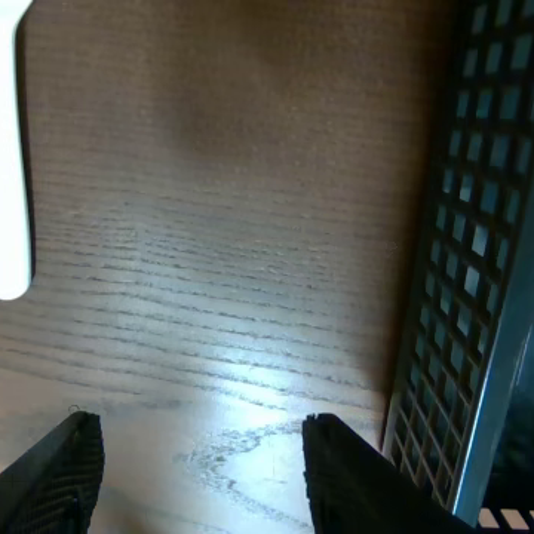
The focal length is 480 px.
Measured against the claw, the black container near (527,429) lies right.
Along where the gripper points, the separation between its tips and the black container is nine centimetres.
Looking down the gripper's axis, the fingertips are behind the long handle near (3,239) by eleven centimetres.
